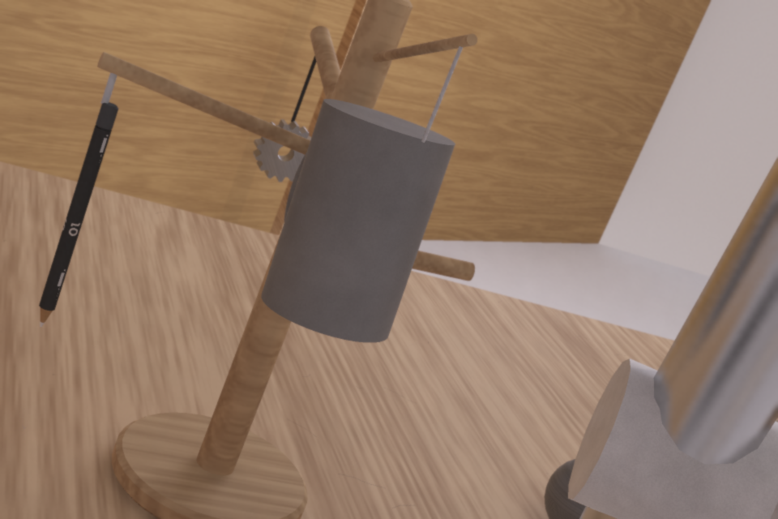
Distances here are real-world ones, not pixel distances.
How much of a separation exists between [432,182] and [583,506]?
0.320m

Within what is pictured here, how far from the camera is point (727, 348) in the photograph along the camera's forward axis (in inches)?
19.83

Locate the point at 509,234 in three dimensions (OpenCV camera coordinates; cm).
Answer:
(54.8, -11.2, 528.9)

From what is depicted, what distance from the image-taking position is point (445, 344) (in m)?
1.048

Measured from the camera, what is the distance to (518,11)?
14.841ft

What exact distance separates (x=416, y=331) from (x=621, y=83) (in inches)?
178.03

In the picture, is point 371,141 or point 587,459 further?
point 587,459

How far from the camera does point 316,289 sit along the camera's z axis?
53.0 cm

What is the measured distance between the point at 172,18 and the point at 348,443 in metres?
2.742

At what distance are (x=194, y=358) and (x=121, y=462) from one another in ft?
0.619

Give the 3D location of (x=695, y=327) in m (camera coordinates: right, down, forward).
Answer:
(0.137, 0.030, 0.518)

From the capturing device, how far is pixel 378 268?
53.1cm

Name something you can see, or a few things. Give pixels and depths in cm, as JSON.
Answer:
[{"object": "mug", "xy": [355, 221], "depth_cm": 52.2}]

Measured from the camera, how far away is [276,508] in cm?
65.9

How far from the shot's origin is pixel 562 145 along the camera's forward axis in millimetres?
5250

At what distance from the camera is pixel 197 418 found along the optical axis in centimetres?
72.2

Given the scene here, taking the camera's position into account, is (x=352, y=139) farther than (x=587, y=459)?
No

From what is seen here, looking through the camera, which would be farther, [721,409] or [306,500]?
[306,500]
